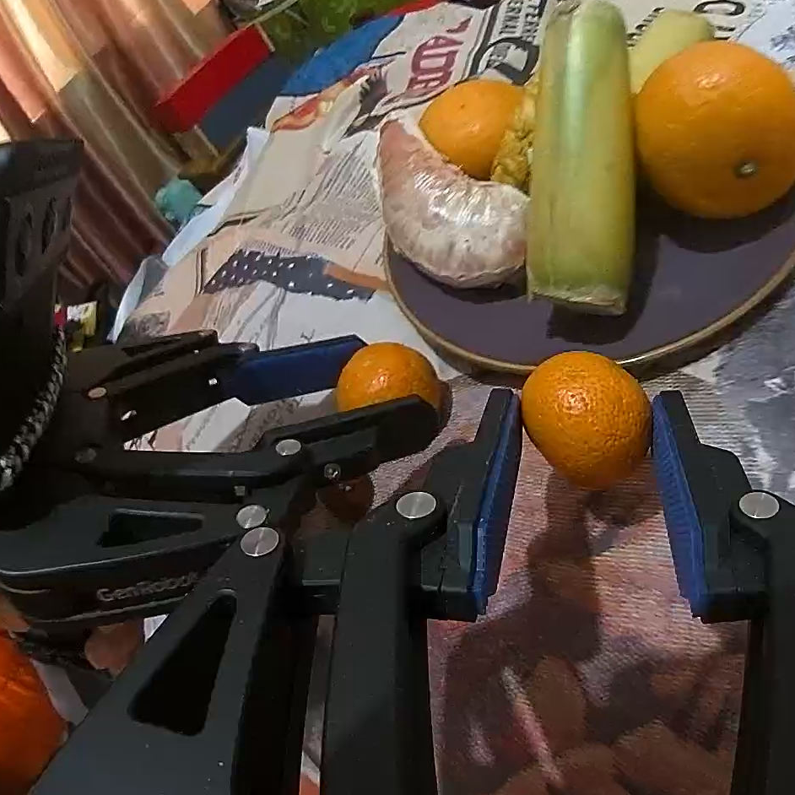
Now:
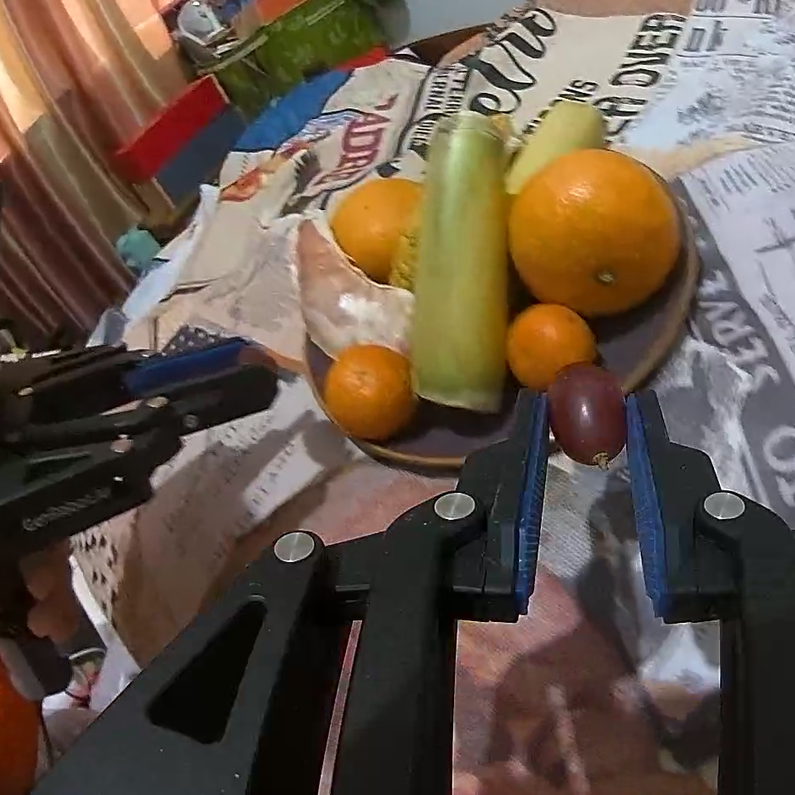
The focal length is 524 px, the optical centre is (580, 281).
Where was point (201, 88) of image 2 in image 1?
[242, 38]
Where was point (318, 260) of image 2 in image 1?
[406, 159]
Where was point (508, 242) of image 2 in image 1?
[635, 134]
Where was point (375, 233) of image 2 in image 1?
[474, 131]
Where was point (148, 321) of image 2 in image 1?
[193, 254]
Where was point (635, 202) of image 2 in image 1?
[776, 92]
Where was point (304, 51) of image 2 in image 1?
[349, 1]
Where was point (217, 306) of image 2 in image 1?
[276, 228]
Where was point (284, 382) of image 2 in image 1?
[360, 300]
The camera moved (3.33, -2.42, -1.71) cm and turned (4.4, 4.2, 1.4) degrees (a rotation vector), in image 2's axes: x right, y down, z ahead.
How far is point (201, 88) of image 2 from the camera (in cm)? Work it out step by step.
Same point in image 1: (242, 38)
Lens distortion: too large to triangulate
Depth ≈ 87.3 cm
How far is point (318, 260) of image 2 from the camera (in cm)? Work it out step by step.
Same point in image 1: (406, 159)
Lens distortion: too large to triangulate
Depth ≈ 22.8 cm
